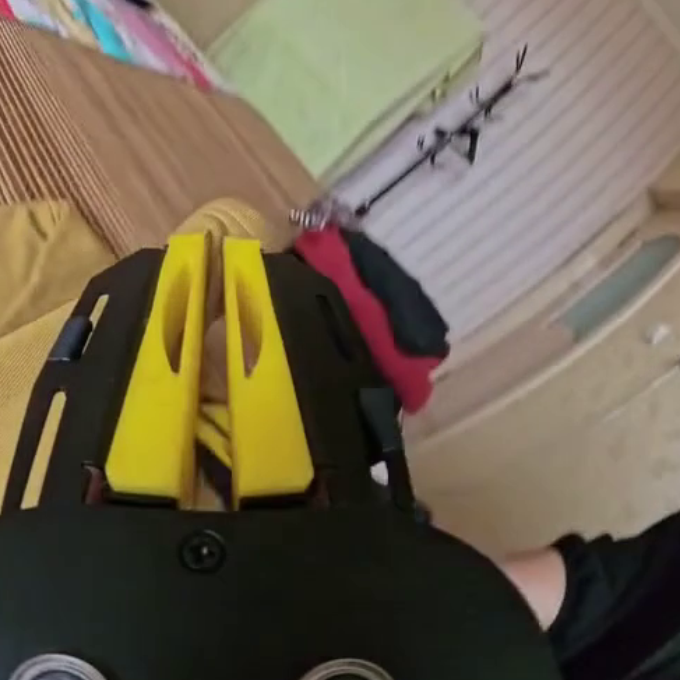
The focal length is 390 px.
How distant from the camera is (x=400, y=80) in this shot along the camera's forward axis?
1.936 meters

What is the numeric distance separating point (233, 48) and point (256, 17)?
24.4 centimetres

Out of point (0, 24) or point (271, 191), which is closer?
point (0, 24)

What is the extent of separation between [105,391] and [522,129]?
291.3 cm

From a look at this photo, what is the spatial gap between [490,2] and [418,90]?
95.8 centimetres

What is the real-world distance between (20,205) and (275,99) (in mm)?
2132

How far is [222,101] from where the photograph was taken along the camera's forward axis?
0.940 m

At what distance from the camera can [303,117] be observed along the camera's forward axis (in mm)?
2015

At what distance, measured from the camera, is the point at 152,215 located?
447 millimetres

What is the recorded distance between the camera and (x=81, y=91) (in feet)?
1.398

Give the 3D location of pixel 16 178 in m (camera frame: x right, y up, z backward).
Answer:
(-0.316, 0.150, -0.273)

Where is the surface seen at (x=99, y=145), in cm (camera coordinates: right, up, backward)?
(-31.6, 25.6, -41.2)

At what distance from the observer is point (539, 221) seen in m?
2.561

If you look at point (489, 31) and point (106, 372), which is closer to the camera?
point (106, 372)

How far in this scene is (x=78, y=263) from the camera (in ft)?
1.015

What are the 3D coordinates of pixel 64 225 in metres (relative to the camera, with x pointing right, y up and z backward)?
(-0.268, 0.105, -0.310)

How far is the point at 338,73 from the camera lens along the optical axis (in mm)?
1919

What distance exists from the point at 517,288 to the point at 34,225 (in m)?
2.968

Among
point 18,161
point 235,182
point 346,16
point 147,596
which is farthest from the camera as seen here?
point 346,16

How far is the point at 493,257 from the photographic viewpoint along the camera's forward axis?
2715mm

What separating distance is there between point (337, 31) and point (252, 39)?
0.527m

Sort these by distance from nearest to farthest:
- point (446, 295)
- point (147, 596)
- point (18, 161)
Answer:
point (147, 596)
point (18, 161)
point (446, 295)

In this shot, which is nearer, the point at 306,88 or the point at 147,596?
the point at 147,596
